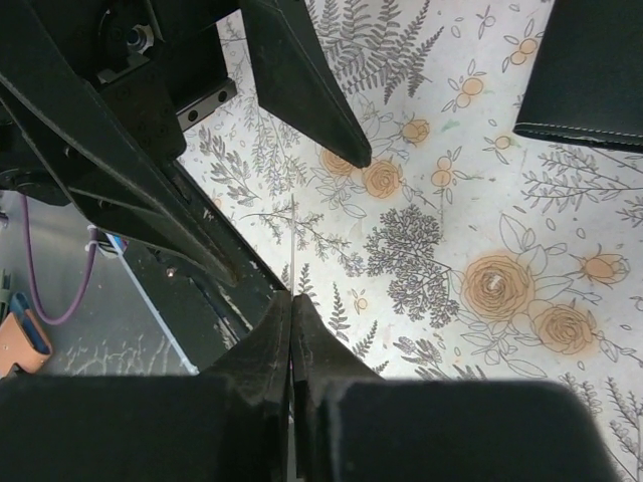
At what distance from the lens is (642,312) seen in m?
0.230

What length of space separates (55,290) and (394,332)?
0.476m

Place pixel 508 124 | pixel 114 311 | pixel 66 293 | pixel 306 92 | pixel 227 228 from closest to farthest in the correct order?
pixel 306 92, pixel 508 124, pixel 227 228, pixel 114 311, pixel 66 293

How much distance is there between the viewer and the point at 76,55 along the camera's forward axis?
0.159m

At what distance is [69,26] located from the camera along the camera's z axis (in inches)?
5.93

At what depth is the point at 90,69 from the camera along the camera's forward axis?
16.5 cm

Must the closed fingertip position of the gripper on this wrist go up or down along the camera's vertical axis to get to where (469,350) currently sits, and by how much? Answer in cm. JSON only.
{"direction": "down", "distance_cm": 4.8}

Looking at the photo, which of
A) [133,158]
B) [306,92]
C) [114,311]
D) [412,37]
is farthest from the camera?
[114,311]

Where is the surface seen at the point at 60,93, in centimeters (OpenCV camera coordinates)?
(-8.3, -4.7, 13.3)

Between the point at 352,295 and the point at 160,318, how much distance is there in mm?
220

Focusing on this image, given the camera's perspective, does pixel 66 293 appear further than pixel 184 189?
Yes

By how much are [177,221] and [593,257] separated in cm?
21.9

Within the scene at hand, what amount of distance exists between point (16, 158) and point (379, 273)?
30.6 centimetres

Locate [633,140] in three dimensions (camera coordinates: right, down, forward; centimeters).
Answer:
(15.4, -5.0, 22.3)

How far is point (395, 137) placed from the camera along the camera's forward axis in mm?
311

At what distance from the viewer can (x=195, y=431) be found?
3.1cm

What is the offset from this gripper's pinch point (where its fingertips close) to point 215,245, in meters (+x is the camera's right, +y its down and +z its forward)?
(-0.029, -0.018, 0.009)

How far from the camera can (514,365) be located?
259 millimetres

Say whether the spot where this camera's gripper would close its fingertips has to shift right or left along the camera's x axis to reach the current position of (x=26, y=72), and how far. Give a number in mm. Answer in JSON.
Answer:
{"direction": "left", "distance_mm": 80}

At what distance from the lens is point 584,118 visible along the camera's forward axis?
23.3 centimetres

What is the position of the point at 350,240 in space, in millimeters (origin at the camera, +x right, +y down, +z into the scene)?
(21, 0, 324)

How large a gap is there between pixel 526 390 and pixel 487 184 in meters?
0.261

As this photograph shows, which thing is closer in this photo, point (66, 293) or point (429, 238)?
point (429, 238)

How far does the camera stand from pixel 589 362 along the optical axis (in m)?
0.240

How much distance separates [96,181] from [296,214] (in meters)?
0.196

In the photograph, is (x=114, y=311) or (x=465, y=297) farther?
(x=114, y=311)

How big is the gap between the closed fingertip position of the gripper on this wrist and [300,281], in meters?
0.198
